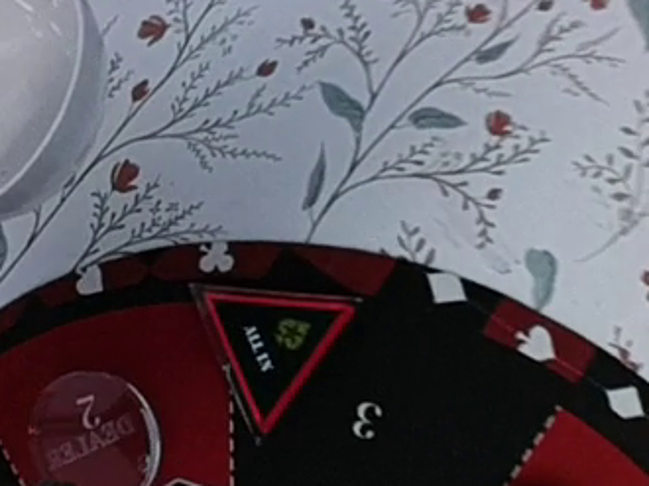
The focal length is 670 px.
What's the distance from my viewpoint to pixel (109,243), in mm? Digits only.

286

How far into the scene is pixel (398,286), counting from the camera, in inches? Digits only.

10.2

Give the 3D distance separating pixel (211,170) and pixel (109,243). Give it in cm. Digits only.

5.6

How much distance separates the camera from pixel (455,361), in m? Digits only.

0.249

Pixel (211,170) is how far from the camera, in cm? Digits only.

28.4

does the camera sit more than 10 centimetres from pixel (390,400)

Yep.

